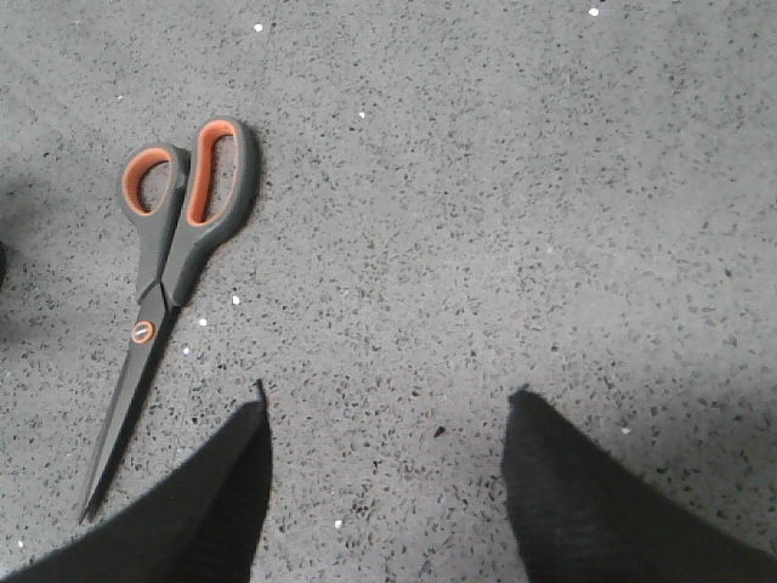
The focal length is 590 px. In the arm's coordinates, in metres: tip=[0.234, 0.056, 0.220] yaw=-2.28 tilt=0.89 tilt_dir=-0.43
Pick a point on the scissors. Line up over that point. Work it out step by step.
Scissors: at (171, 260)
Where the gripper would land: (499, 505)
Error right in the picture ~ -0.139 m
Error up in the picture ~ 0.116 m
Picture right, in the arm's axes = (cos(yaw), sin(yaw)) = (cos(-2.28), sin(-2.28)) = (-0.651, -0.759)
Picture up, in the arm's axes = (-sin(yaw), cos(yaw)) = (0.759, -0.651)
Move = error right * picture right + error up * picture up = -0.139 * (-0.651, -0.759) + 0.116 * (0.759, -0.651) = (0.179, 0.030) m
New position = tip + move = (0.234, 0.056) + (0.179, 0.030) = (0.413, 0.086) m
Distance to move = sqrt(0.179**2 + 0.030**2) = 0.181 m
Lined up already (within 0.02 m)? 0.181 >= 0.02, so no
